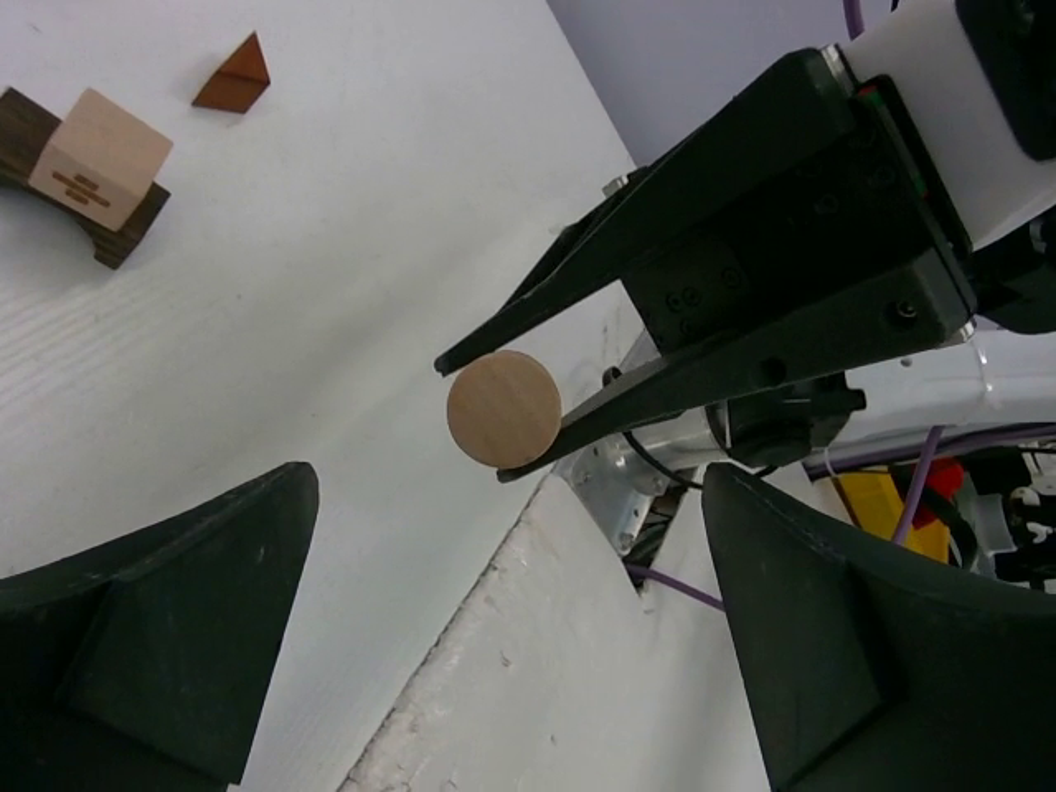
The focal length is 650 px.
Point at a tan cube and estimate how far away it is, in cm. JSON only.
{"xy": [101, 160], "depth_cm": 21.8}
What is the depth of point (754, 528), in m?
0.112
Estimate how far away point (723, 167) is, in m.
0.161
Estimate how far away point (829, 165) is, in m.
0.159
